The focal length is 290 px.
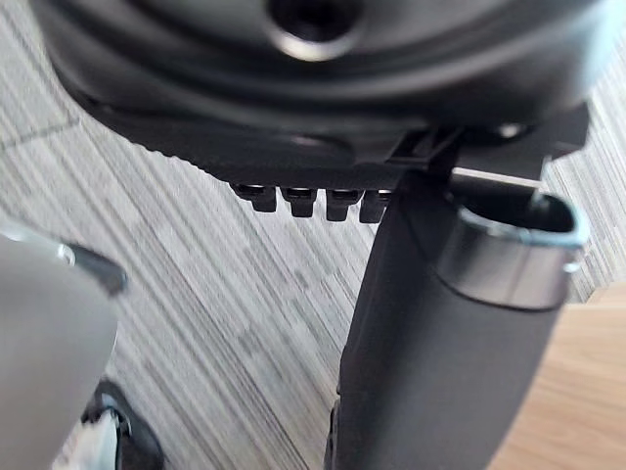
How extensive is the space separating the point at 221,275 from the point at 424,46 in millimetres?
589

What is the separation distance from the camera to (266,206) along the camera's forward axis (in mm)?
126

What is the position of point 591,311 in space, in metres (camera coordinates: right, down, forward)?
(0.363, 0.083, 0.396)

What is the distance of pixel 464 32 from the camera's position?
37 mm

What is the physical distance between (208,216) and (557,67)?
0.60m

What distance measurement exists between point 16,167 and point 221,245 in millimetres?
346

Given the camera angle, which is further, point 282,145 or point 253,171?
point 253,171

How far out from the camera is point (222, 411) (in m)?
0.56

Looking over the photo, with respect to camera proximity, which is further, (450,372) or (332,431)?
(332,431)

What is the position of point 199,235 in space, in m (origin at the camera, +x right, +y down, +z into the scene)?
(-0.247, -0.030, 0.570)

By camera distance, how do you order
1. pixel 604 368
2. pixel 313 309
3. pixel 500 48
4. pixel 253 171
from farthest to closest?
pixel 313 309
pixel 604 368
pixel 253 171
pixel 500 48

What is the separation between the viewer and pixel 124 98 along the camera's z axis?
0.05 m

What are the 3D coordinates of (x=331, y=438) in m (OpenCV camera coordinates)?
(0.002, 0.067, 0.105)

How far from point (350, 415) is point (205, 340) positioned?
560 mm

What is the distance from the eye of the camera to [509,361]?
1.88 inches

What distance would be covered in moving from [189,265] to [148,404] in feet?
0.83

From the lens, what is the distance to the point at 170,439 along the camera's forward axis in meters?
0.52

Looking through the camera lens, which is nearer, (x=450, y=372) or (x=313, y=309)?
(x=450, y=372)

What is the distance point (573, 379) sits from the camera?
43.8cm

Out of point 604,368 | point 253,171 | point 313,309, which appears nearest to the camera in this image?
point 253,171

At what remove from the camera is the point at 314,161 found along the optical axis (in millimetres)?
58

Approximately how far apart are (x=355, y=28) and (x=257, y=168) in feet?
0.16

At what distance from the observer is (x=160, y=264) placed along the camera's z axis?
1.774 feet
